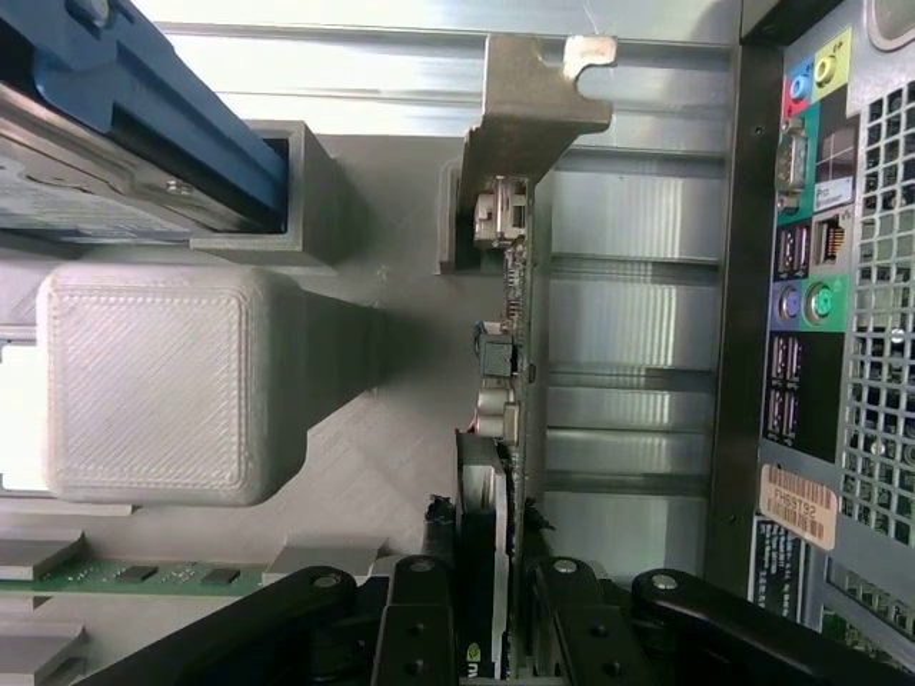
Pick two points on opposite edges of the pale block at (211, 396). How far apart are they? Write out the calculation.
Actual span ~ 2.8 cm
Opposite edges: (210, 505), (213, 266)
Apparent span = sqrt((213 - 210)**2 + (505 - 266)**2) = 239 px
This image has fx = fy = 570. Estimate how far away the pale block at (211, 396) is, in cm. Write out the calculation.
Depth = focal length * actual span / apparent span = 570 * 2.8 / 239 = 6.7 cm
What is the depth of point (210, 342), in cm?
6.3
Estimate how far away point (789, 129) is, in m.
0.178
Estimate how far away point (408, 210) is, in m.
0.202
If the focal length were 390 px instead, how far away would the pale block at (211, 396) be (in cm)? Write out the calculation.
Depth = focal length * actual span / apparent span = 390 * 2.8 / 239 = 4.6 cm
